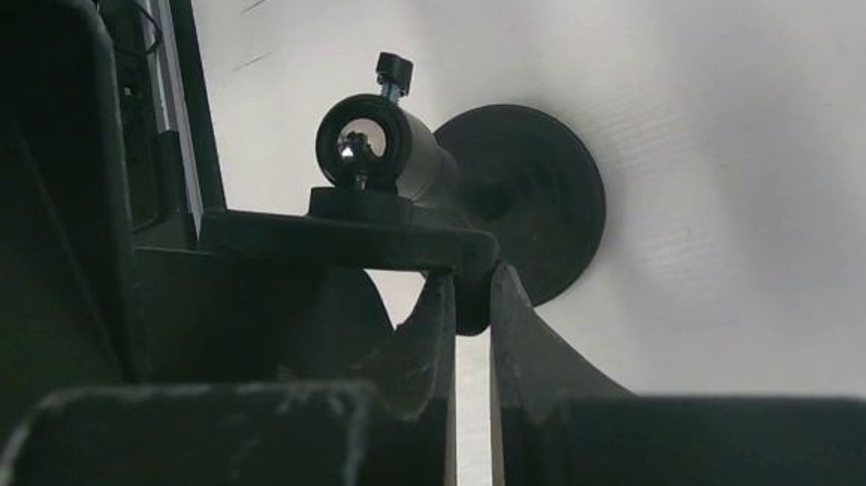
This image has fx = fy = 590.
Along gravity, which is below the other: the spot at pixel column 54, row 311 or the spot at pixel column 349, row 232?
It's the spot at pixel column 349, row 232.

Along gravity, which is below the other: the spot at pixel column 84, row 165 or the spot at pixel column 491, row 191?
It's the spot at pixel column 491, row 191.

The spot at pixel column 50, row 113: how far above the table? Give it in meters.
Its height is 0.256 m.

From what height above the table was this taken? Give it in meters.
The camera is at 0.309 m.

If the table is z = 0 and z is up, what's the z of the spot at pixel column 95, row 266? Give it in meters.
It's 0.250 m up.

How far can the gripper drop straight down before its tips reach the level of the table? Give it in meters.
The tips are 0.169 m up.

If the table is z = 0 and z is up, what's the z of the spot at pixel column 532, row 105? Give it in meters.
It's 0.000 m up.

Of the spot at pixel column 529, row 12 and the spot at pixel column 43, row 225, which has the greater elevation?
The spot at pixel column 43, row 225 is higher.

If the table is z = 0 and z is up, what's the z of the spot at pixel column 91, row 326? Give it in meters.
Its height is 0.251 m.

